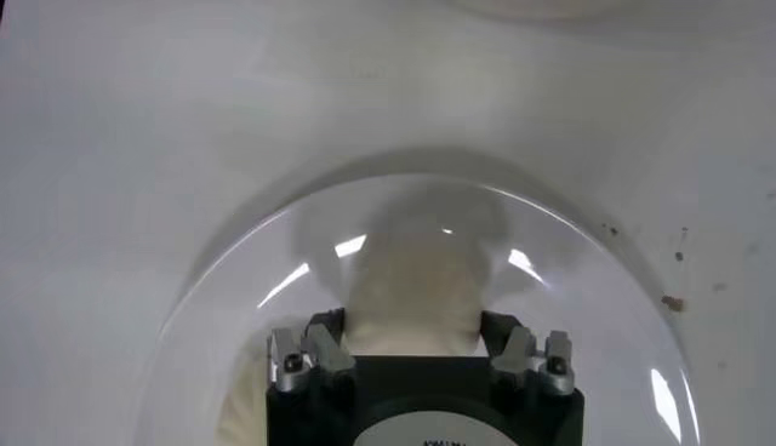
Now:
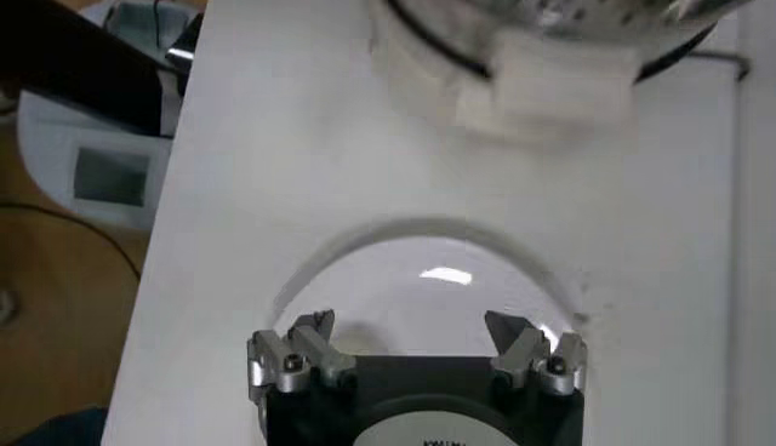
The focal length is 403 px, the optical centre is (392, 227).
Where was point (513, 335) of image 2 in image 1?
on the gripper
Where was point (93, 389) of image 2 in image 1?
hidden
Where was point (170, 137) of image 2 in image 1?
hidden
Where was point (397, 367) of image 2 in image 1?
on the gripper
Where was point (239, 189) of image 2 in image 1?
[117, 108]
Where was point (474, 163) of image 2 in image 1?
[498, 55]
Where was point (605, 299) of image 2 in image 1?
[712, 274]
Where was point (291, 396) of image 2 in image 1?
on the gripper
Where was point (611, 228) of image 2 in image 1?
[723, 158]
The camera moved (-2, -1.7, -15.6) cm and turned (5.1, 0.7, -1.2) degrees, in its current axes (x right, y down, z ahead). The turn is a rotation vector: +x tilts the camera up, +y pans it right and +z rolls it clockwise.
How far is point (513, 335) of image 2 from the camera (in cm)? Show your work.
Same point in image 1: it moves with the camera, so can't triangulate
Depth: about 19.8 cm
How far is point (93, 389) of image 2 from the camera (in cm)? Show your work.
Same point in image 1: hidden, so can't triangulate
Depth: about 115.5 cm
